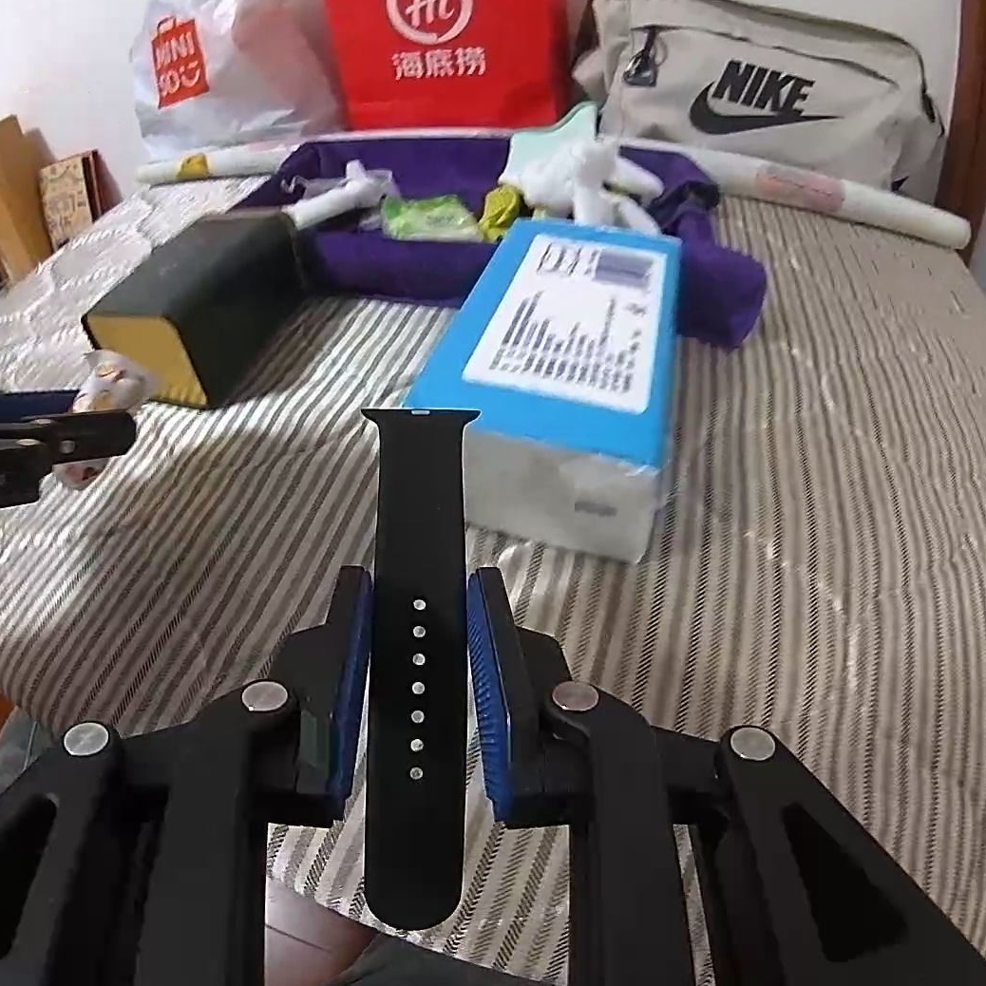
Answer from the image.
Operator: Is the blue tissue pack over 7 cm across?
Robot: yep
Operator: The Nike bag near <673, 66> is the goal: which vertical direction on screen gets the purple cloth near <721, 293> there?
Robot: up
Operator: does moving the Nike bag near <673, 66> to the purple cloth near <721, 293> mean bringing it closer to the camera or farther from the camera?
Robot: closer
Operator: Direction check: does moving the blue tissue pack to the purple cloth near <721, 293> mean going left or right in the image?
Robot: right
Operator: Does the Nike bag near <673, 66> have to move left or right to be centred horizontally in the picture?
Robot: left
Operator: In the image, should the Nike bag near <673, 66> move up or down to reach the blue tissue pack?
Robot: down
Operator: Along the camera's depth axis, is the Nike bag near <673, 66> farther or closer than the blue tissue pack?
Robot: farther
